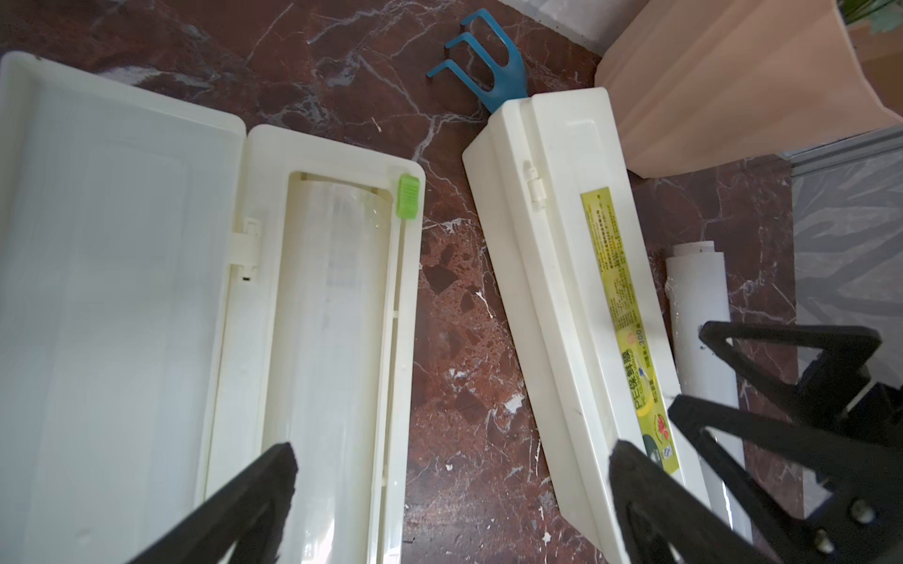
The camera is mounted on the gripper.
The approach-axis offset between the TCP and the yellow-green label is 4.4 inches.
To face the lid seen at column 120, row 161 head-on, the hand should translate 5.3 inches left and 2.8 inches up.
Straight-line range from the fingertips to the translucent plastic wrap roll seen at column 697, row 278: 15.0 inches.
Seen from the camera, the lid seen at column 120, row 161 lies at a depth of 5.1 inches.
The TCP must translate sideways to align with the yellow-green label, by 5.8 inches right.
